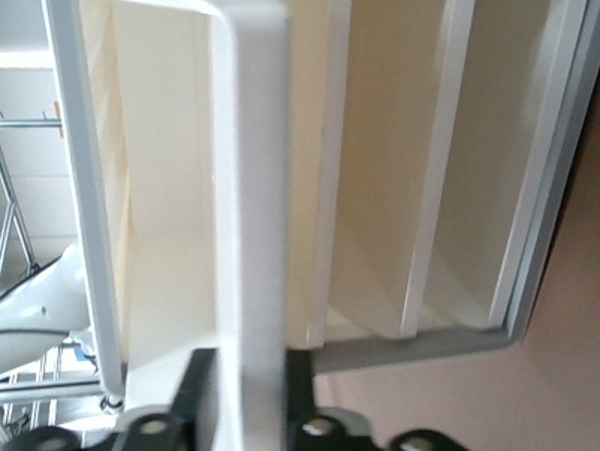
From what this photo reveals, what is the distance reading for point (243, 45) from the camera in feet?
0.377

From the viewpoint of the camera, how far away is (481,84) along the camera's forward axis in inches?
13.34

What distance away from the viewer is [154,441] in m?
0.116

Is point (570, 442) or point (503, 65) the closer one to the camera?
point (503, 65)

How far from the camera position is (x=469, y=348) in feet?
1.402

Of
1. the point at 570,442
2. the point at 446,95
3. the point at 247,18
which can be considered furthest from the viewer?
the point at 570,442

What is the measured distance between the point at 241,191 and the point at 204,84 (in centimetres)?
27.1

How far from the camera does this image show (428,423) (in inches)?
23.43

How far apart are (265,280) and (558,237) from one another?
0.299m

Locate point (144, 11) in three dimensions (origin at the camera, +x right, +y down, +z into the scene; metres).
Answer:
(-0.095, -0.130, 0.342)

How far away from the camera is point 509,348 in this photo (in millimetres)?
439

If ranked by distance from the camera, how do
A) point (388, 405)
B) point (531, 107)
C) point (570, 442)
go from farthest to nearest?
point (388, 405) → point (570, 442) → point (531, 107)

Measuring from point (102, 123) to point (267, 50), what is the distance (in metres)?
0.207

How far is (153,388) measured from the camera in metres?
0.349

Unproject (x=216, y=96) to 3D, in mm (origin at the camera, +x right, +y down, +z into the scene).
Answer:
(-23, -35, 153)

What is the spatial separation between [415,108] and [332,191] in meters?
0.071

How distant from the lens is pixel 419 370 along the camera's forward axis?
612mm

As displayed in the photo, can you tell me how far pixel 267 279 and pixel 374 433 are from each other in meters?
0.687

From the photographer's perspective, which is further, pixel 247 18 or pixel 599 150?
pixel 599 150

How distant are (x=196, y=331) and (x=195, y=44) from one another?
18.7 centimetres

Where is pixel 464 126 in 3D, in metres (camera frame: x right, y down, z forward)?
(0.101, -0.061, 0.356)

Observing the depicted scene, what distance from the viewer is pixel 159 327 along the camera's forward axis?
38.3 centimetres
